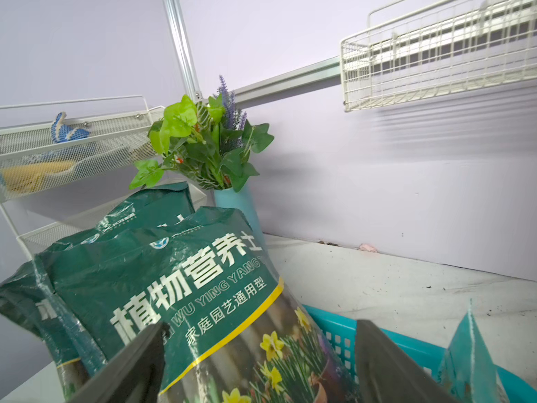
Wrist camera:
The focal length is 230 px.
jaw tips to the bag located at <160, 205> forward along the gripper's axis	20.9 cm
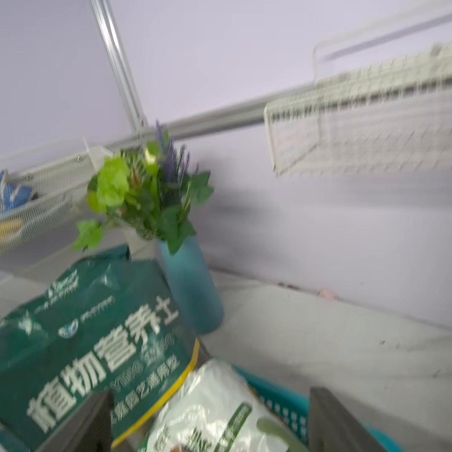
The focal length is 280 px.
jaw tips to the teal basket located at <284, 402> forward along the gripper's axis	16.0 cm
